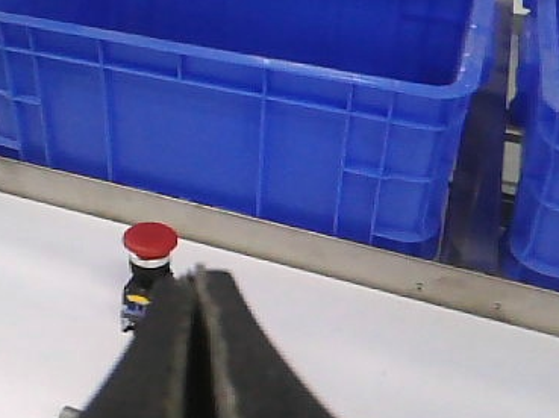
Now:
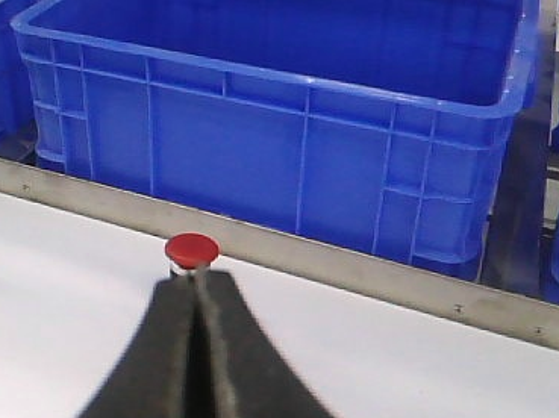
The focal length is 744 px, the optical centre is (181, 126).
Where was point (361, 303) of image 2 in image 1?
[322, 284]
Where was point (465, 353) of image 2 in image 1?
[425, 331]
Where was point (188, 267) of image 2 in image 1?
[147, 258]
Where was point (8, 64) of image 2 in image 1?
out of view
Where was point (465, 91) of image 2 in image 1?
[423, 64]
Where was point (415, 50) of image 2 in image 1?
[373, 23]
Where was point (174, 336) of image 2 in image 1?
on the gripper
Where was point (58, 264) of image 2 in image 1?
[15, 254]
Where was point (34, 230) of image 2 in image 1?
out of view
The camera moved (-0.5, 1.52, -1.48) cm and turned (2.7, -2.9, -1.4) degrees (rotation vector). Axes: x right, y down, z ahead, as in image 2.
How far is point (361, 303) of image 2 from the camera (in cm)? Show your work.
In image 1: (322, 284)
Lens distortion: small
With the camera's turn undone = (322, 284) rotated by (-2.7, 2.9, 1.4) degrees = (359, 327)
Parallax in y = 327 − 303 = 24 px
Pixels from centre = 327 − 126 = 201 px
Depth = (focal length × move down − pixels from centre × move ahead) / parallax = (744 × 1.52 − 201 × (-1.48)) / 24 = (1130.88 − (-297.48)) / 24 = 1428.36 / 24 = 59.5 cm
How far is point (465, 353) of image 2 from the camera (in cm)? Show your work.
In image 1: (425, 331)
Lens distortion: small
With the camera's turn undone = (425, 331) rotated by (-2.7, 2.9, 1.4) degrees = (466, 380)
Parallax in y = 380 − 353 = 27 px
Pixels from centre = 380 − 126 = 254 px
Depth = (focal length × move down − pixels from centre × move ahead) / parallax = (744 × 1.52 − 254 × (-1.48)) / 27 = (1130.88 − (-375.92)) / 27 = 1506.8 / 27 = 55.8 cm
